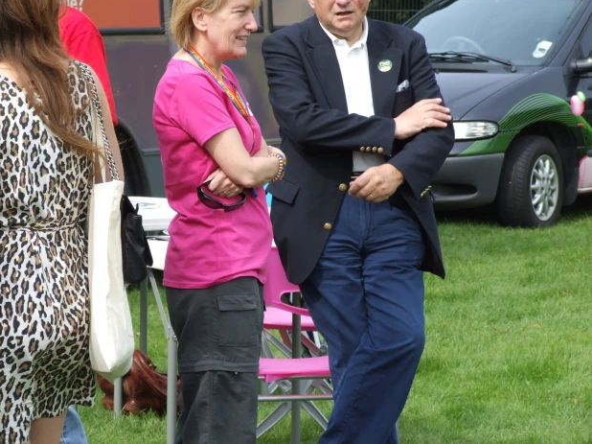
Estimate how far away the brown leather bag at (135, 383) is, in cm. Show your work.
Opposite edges: (97, 383), (166, 383)
Actual span ≈ 29.8 cm
Span in the image = 166 − 97 = 69 px
Focal length ≈ 1950 px
Distance = focal length × actual span / span in the image = 1950 × 29.8 / 69 = 842.2 cm
